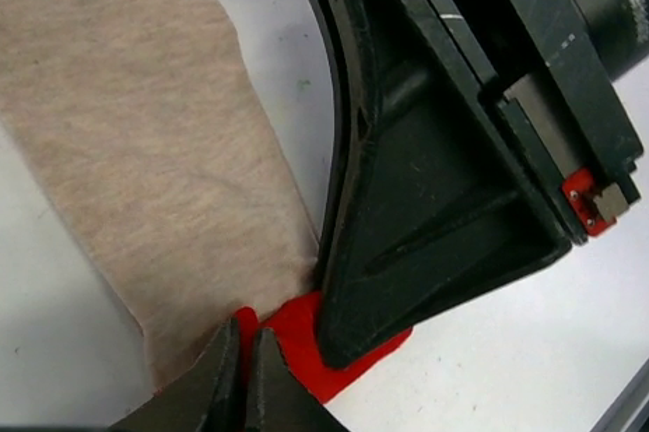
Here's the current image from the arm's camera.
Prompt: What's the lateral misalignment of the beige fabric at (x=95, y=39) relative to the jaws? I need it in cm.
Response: 4.6 centimeters left

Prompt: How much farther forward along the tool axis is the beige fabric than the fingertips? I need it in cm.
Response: approx. 7.1 centimeters

